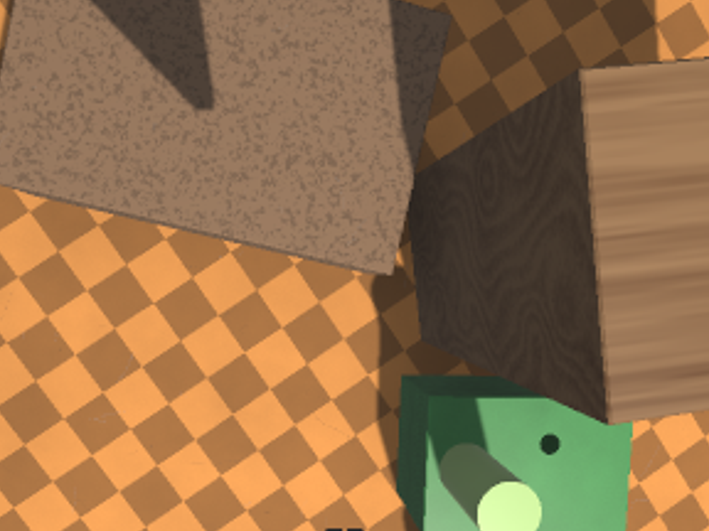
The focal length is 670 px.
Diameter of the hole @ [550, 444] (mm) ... 10 millimeters
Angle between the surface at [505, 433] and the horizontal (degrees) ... 0 degrees
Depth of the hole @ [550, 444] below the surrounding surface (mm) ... 14 millimeters
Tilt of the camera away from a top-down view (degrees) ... 7 degrees
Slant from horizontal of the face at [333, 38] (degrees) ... 0 degrees
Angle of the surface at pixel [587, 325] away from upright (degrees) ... 0 degrees
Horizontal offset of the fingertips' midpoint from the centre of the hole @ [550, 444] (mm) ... 122 millimeters
